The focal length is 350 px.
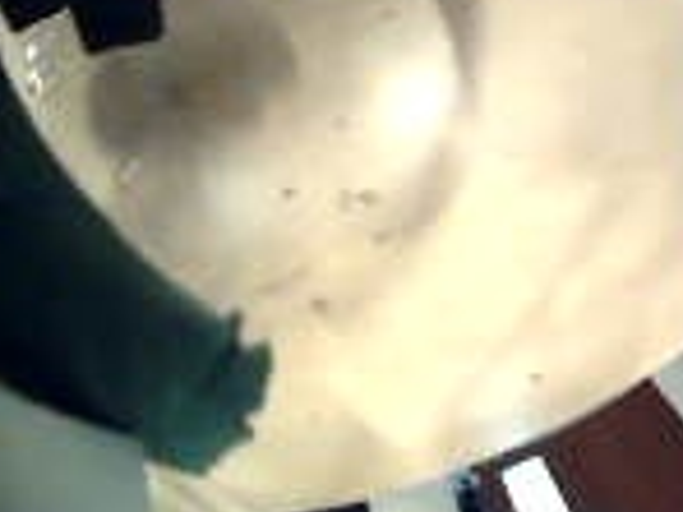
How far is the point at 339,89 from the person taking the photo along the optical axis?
0.418 ft

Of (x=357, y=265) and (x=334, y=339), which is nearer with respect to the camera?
(x=357, y=265)

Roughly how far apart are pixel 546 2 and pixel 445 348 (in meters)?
0.187

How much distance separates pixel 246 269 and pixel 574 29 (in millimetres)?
182

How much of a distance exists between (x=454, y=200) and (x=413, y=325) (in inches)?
2.96

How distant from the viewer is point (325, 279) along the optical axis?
174mm

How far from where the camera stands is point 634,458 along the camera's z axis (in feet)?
3.177

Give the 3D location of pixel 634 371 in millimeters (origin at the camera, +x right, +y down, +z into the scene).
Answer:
(240, 117, 226)

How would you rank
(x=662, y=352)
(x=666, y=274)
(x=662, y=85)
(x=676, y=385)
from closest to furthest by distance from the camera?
(x=662, y=85) → (x=666, y=274) → (x=662, y=352) → (x=676, y=385)

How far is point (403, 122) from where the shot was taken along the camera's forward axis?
13.1cm

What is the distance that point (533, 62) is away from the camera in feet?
0.362

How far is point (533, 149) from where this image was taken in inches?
5.14

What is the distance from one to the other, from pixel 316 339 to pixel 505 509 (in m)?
1.124

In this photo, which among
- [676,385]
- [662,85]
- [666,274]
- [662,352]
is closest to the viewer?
[662,85]

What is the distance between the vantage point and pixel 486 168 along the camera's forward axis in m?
0.138

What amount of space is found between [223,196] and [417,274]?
9.4 centimetres

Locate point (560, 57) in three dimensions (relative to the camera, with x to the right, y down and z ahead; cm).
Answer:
(8.3, -8.3, 10.7)

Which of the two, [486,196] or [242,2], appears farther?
[486,196]

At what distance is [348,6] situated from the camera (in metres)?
0.111

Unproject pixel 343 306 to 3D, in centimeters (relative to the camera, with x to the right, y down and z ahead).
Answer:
(0.1, 2.5, 18.3)

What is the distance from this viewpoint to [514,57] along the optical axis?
11.1cm

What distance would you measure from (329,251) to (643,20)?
18.3 centimetres

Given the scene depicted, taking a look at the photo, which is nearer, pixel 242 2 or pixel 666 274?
pixel 242 2
